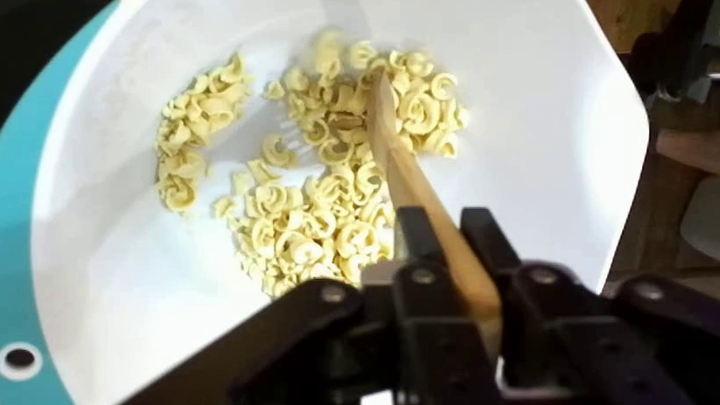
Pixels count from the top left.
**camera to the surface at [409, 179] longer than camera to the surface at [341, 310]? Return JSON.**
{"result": true}

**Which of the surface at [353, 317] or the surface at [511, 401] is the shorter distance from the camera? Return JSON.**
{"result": "surface at [511, 401]"}

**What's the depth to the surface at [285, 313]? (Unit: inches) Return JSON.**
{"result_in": 4.5}

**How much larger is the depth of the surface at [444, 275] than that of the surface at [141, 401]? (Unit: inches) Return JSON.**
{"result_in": 1.6}

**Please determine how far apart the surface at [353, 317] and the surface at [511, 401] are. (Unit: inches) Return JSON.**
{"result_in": 1.3}

